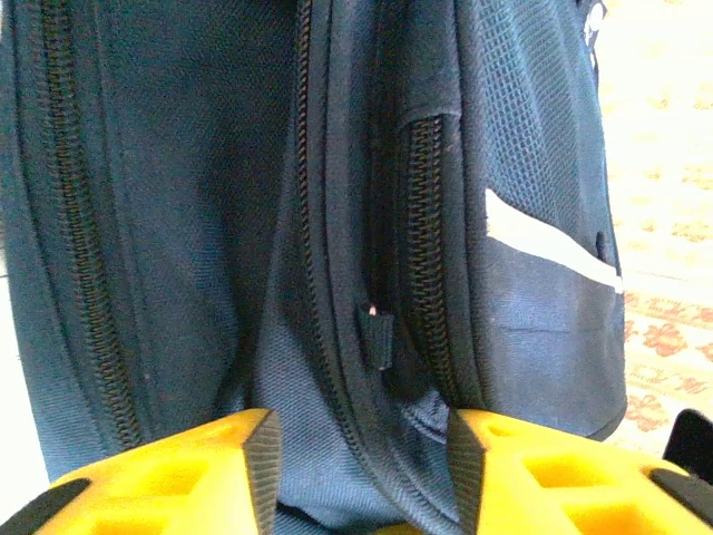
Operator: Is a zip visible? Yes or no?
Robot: yes
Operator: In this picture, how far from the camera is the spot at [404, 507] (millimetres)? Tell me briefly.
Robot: Around 104 millimetres.
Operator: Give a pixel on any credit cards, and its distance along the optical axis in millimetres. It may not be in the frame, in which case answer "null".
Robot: null
